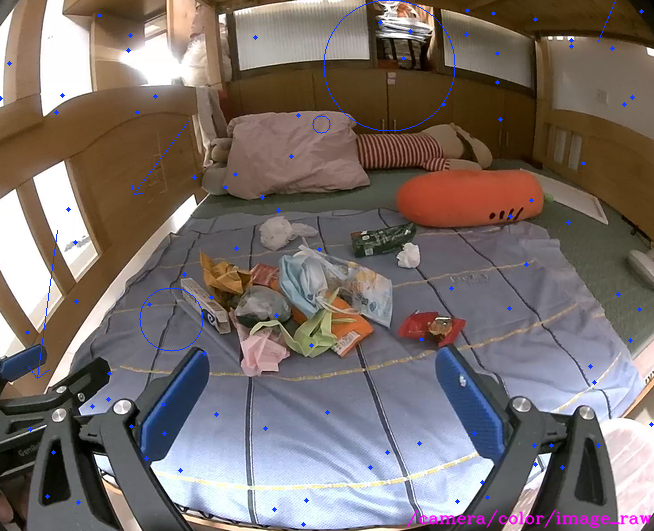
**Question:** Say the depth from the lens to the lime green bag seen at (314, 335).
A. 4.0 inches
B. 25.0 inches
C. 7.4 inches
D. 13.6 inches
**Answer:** D

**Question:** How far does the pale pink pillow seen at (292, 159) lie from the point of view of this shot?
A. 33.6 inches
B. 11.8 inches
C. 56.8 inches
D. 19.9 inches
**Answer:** A

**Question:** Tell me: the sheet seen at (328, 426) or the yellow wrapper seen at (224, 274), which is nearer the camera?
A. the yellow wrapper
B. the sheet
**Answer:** B

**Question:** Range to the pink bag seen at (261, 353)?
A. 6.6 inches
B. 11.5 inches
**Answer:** B

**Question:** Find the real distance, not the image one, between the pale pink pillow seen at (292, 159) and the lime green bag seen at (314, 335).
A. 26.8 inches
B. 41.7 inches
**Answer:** A

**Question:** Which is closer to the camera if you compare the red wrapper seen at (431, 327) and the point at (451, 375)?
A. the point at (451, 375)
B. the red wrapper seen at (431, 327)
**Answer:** A

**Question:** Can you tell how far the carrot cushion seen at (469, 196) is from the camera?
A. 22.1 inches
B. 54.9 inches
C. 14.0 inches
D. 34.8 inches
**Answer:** A

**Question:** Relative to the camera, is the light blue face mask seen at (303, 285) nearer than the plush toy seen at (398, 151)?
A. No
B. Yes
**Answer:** B

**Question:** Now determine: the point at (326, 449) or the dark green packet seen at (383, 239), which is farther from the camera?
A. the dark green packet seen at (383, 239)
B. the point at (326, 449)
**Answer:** A

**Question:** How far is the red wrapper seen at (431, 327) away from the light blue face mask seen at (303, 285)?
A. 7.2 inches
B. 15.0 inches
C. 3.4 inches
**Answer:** A

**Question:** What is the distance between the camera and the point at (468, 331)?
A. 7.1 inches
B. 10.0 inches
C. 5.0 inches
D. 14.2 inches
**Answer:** D

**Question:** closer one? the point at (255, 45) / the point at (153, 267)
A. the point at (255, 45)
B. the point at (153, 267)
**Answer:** B

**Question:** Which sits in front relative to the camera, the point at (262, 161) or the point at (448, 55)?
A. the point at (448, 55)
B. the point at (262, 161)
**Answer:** B

